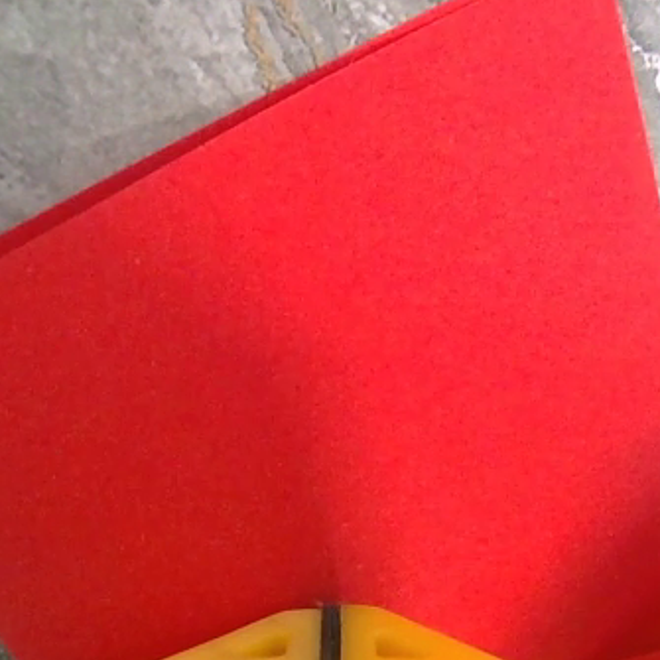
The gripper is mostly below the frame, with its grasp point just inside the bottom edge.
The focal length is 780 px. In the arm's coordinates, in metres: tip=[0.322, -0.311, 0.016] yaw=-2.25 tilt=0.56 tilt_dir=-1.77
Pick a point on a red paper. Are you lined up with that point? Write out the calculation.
Red paper: pixel (353, 351)
Spot straight below the gripper: (322, 646)
Offset right in the image ≈ 0.002 m
Offset up in the image ≈ 0.037 m
Image right, in the arm's axes = (cos(yaw), sin(yaw)) = (cos(-2.25), sin(-2.25)) = (-0.628, -0.778)
Image up, in the arm's axes = (-sin(yaw), cos(yaw)) = (0.778, -0.628)
Move = offset right × image right + offset up × image up = 0.002 × (-0.628, -0.778) + 0.037 × (0.778, -0.628) = (0.028, -0.025) m
Goal = tip + move = (0.322, -0.311) + (0.028, -0.025) = (0.350, -0.336) m
Distance to move = √(0.028² + (-0.025)²) = 0.038 m
Lined up (within 0.02 m)? 0.038 ≥ 0.02, so no
